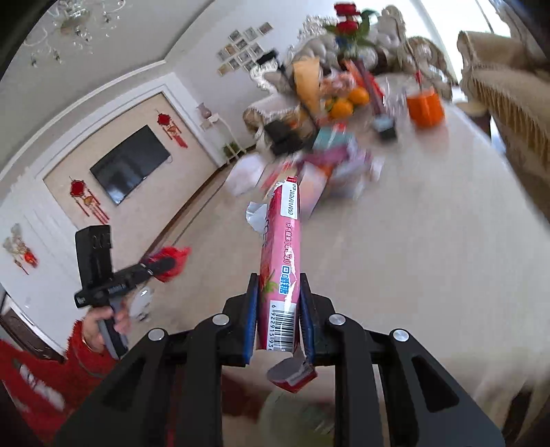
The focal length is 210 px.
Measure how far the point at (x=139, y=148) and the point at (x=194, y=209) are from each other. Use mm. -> About 1352 millimeters
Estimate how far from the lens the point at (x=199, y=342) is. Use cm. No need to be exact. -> About 6 centimeters
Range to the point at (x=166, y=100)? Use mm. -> About 2870 millimeters
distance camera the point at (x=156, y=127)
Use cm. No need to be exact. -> About 278 centimeters
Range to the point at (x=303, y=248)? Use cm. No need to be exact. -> About 30 centimeters
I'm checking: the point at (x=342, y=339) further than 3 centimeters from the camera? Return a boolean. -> True
